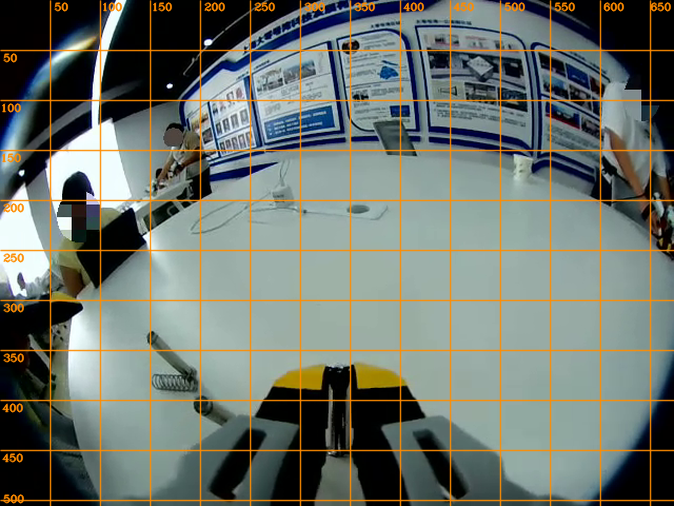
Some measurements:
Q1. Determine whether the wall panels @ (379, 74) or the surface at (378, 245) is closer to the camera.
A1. It looks like the surface at (378, 245) is nearer.

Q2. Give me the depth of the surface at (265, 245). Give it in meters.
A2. It's roughly 0.327 m from the lens.

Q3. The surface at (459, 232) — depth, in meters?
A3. Roughly 0.288 m from the viewpoint.

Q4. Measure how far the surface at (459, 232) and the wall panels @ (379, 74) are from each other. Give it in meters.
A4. About 1.997 m apart.

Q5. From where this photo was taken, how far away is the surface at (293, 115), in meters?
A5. Around 2.098 m.

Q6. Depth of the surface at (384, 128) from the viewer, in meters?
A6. That's 1.056 m.

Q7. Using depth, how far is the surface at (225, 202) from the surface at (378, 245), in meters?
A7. Around 0.520 m.

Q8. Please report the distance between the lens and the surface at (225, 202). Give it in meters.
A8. 0.587 m, roughly.

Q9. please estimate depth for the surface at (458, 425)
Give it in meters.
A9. About 0.099 m.

